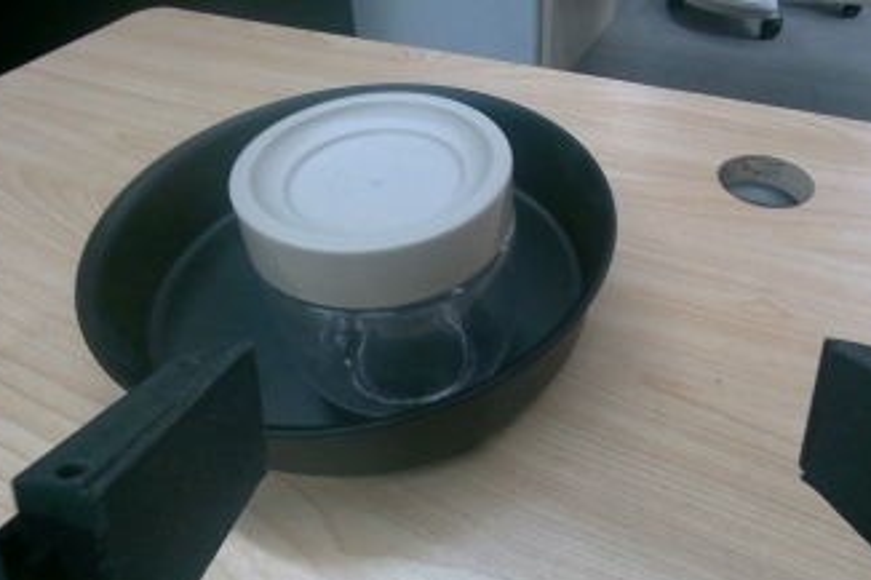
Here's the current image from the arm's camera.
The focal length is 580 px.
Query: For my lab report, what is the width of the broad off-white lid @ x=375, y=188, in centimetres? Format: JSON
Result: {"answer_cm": 7.1}
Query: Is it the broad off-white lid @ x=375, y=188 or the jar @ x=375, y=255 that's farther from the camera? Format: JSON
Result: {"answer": "broad off-white lid"}
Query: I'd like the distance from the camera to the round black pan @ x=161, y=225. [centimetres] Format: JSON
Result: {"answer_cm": 25.4}
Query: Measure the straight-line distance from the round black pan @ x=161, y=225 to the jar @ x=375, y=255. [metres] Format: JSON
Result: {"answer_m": 0.166}
